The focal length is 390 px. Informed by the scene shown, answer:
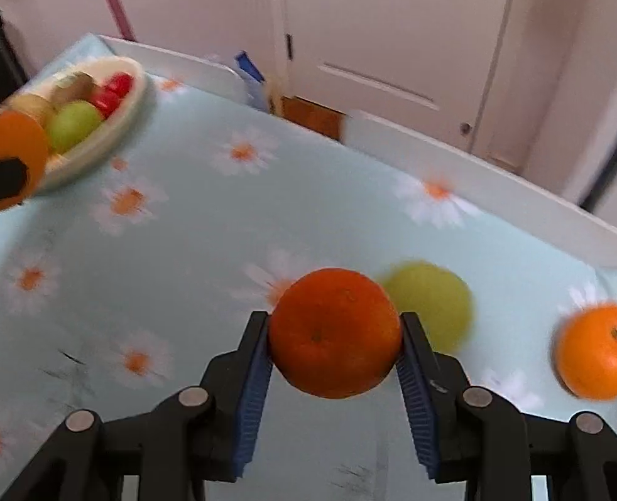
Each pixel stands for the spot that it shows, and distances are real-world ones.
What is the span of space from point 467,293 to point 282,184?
155 millimetres

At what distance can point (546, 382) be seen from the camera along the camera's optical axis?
0.183m

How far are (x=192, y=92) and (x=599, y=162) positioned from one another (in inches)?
14.67

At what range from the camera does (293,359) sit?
103mm

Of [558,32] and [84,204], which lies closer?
[84,204]

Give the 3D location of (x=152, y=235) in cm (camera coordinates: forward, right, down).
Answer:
(25.8, -11.1, -0.9)

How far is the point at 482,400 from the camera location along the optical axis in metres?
0.071

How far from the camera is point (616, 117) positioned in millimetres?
197

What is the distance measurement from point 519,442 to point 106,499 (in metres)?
0.079

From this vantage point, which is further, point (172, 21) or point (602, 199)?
point (172, 21)

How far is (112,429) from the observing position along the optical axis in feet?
0.226

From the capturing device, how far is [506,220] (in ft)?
0.794

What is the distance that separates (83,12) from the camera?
68.6 cm

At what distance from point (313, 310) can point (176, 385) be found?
0.136m

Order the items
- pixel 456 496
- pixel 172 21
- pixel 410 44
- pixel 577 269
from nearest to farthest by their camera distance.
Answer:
pixel 456 496 → pixel 577 269 → pixel 172 21 → pixel 410 44

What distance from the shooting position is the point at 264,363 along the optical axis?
10.4 cm

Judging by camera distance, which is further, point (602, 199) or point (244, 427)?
point (602, 199)

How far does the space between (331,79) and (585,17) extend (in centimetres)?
96.9

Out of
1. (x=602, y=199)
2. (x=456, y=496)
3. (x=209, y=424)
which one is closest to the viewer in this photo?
(x=209, y=424)

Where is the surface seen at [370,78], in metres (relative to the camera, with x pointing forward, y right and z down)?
(1.241, 0.212, -0.600)

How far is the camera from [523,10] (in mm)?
736

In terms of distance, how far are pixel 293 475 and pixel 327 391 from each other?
0.101 meters

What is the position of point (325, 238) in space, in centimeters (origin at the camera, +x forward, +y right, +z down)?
(24.8, 1.1, -0.8)
